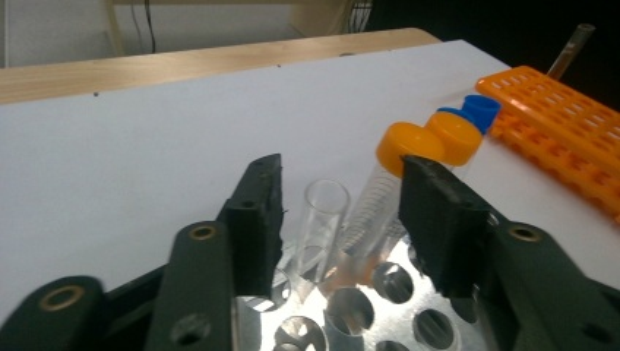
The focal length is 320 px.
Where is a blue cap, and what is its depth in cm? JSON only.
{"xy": [481, 106], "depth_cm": 14.7}
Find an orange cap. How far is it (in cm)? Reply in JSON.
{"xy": [407, 139], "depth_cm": 9.6}
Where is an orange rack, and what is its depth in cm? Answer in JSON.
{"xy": [554, 125], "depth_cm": 31.7}
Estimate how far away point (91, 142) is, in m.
0.254
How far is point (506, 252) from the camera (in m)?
0.062
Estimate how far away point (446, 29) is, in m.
1.260
